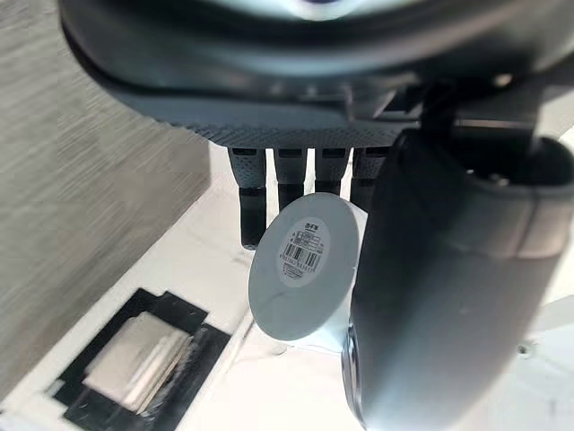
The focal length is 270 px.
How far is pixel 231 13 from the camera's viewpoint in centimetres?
4.3

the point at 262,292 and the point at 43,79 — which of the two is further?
the point at 43,79

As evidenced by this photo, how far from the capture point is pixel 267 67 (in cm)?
4.9

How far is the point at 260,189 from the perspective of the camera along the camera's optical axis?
0.492 ft

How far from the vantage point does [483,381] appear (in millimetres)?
56

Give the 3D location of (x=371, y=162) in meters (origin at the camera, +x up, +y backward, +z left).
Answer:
(0.030, -0.125, -0.033)

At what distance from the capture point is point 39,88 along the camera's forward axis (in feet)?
2.505

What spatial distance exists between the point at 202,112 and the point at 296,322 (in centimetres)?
7.6

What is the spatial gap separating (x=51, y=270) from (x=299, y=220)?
4.680 feet

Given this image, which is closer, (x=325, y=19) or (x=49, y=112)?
(x=325, y=19)

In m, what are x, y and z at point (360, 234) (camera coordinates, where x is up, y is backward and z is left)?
(-0.003, -0.094, -0.021)

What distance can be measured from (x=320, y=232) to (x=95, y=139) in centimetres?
123.2

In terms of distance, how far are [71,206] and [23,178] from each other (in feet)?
0.697

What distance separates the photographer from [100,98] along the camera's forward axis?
0.945 meters

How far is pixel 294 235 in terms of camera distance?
0.119 meters

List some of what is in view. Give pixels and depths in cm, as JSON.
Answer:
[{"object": "cup", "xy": [304, 269], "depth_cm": 10.7}]

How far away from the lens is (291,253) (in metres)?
0.116

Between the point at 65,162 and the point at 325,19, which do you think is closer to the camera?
the point at 325,19
